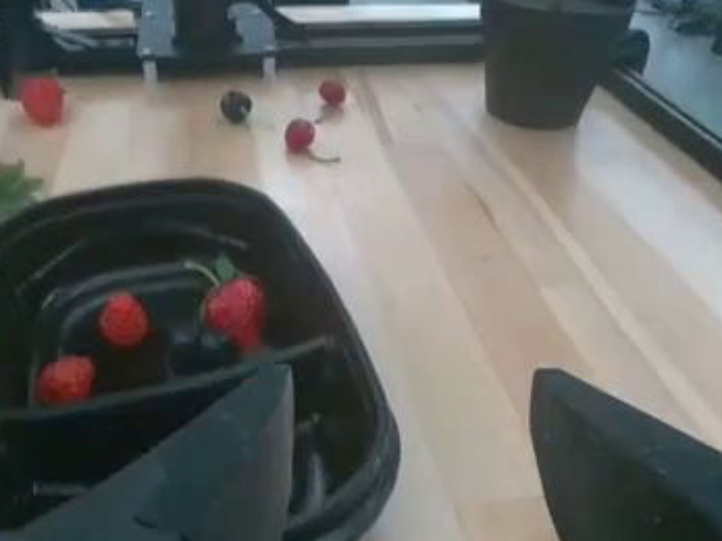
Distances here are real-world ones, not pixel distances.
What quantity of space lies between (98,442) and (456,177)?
32.6 cm

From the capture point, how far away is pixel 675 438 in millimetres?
87

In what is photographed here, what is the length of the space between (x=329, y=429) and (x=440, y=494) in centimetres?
5.3

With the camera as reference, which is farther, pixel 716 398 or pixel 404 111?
pixel 404 111

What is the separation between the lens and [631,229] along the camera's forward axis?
459 millimetres

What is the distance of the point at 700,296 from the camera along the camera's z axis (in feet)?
1.316

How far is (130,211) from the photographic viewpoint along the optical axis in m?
0.363

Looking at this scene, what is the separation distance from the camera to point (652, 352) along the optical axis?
358mm

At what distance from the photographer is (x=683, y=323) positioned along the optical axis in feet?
1.246

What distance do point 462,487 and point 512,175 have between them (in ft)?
0.945

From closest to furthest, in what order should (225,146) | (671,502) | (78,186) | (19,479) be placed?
(671,502) → (19,479) → (78,186) → (225,146)

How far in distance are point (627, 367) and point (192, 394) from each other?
218 mm

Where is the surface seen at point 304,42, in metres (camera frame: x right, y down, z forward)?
(-0.054, -0.216, 0.656)

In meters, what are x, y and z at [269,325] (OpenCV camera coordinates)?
(-0.045, 0.027, 0.333)

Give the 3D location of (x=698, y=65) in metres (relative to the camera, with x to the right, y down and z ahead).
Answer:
(1.503, -0.912, 3.114)

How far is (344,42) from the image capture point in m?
0.662

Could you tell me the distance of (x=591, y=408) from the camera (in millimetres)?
96

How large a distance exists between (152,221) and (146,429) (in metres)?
0.140

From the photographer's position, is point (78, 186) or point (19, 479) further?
point (78, 186)

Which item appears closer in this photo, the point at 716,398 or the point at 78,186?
the point at 716,398

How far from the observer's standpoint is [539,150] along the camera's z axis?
0.548 meters

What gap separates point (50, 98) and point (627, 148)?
459 mm

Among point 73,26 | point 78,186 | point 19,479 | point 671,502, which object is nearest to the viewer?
point 671,502
